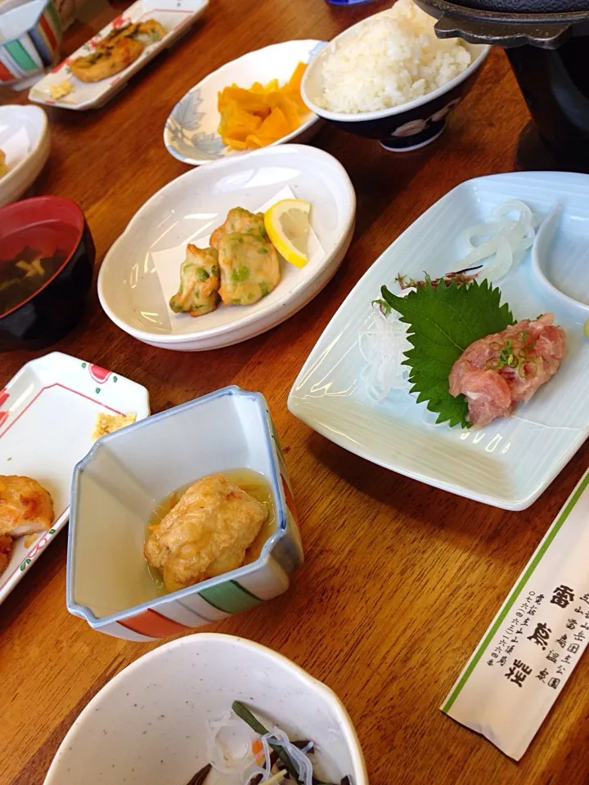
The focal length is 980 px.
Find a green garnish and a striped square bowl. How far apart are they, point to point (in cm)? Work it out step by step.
Green garnish: pixel (445, 337), depth ≈ 47.0 cm
Striped square bowl: pixel (141, 490), depth ≈ 46.8 cm
Gap in the image plane ≈ 16.3 cm
Depth gap = 47.0 - 46.8 = 0.2 cm
Total distance = sqrt(gap in the image plane^2 + depth gap^2) = sqrt(16.3^2 + 0.2^2) = 16.3 cm
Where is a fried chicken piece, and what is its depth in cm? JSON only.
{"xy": [204, 533], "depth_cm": 41.9}
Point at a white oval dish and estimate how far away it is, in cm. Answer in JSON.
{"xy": [199, 221], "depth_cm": 63.0}
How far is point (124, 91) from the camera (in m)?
0.812
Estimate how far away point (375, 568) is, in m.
0.439
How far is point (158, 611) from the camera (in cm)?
39.1
